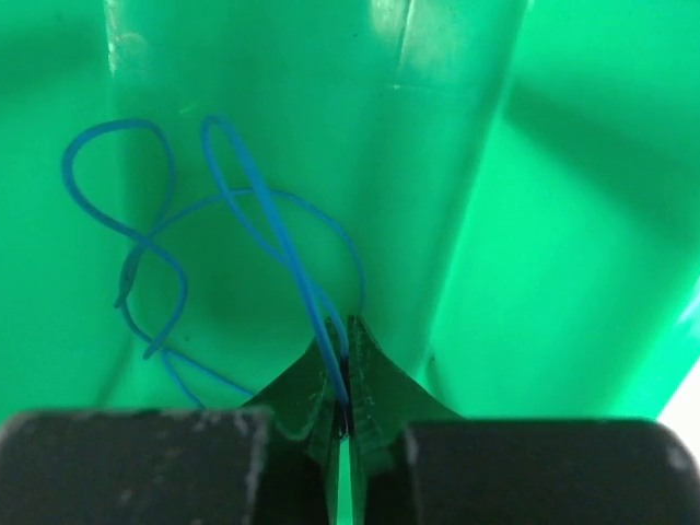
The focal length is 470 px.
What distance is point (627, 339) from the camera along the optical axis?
0.280 ft

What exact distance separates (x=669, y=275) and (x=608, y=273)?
0.012 metres

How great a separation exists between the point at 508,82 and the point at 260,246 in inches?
3.22

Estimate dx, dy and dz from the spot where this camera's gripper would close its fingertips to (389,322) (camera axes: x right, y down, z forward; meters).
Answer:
(0.017, 0.002, 0.008)

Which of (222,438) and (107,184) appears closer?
(222,438)

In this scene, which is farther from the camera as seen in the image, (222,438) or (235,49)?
(235,49)

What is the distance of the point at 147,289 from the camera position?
0.144m

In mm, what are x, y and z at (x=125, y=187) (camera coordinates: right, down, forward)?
(-62, -21, 127)

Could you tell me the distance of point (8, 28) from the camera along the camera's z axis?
0.273 ft

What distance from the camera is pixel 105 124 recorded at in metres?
0.116

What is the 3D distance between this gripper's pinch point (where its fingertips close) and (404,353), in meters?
0.030

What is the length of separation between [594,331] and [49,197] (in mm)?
118

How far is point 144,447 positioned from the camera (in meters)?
0.030

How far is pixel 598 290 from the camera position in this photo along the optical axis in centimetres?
9.2

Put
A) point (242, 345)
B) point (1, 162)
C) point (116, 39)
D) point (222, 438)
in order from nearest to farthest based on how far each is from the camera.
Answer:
point (222, 438) < point (1, 162) < point (116, 39) < point (242, 345)

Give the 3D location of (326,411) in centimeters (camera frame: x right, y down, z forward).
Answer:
(-0.4, 2.4, 7.5)

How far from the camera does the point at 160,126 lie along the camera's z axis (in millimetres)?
122

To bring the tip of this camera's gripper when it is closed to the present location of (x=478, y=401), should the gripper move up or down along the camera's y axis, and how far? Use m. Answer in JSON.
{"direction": "down", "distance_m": 0.022}

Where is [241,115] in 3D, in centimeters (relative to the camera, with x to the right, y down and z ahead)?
(-2.9, -3.9, 12.2)

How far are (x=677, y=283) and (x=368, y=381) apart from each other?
5.5 centimetres

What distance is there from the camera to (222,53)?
115 millimetres

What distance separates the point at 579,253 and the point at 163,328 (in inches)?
4.86

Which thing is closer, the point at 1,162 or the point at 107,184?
the point at 1,162

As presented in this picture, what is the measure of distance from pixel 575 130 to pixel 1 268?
119mm

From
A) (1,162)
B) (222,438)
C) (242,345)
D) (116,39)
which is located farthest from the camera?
(242,345)

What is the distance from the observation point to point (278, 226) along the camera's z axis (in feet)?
0.451

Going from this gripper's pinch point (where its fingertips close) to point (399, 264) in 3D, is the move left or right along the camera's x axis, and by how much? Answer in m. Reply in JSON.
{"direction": "right", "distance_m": 0.019}
